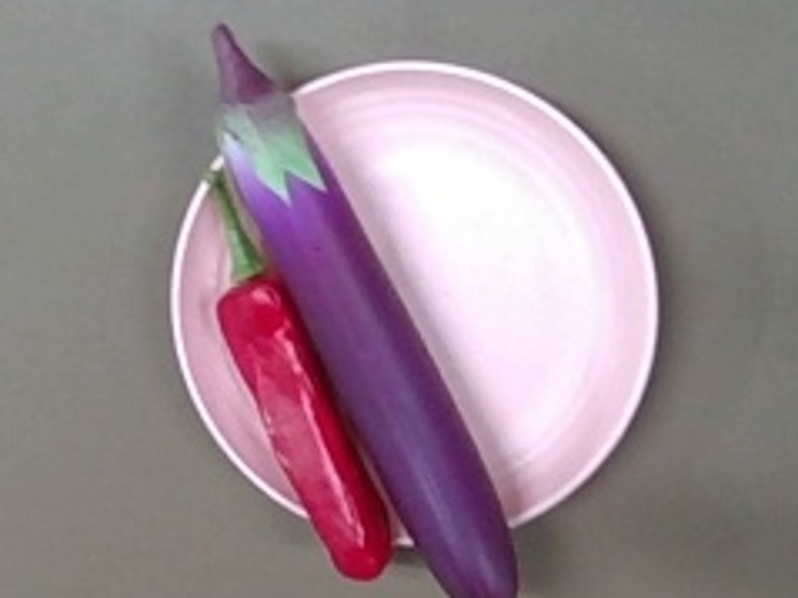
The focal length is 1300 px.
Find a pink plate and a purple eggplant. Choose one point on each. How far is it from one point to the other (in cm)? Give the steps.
Pink plate: at (505, 228), depth ~ 52.8 cm
Purple eggplant: at (402, 412), depth ~ 50.4 cm
Difference across the image ~ 8.8 cm
Depth difference = 52.8 - 50.4 = 2.4 cm
Straight-line distance = sqrt(difference across the image**2 + depth difference**2) = sqrt(8.8**2 + 2.4**2) = 9.1 cm
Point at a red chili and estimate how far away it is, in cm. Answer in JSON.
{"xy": [275, 355], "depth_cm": 52.8}
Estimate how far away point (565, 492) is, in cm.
53.4
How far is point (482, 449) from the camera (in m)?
0.552
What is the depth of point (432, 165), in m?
0.528
